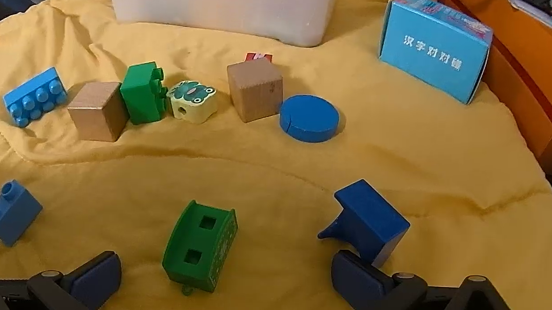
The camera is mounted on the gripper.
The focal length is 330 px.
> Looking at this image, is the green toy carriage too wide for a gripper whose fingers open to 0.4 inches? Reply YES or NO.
YES.
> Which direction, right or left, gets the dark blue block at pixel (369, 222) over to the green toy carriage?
Left.
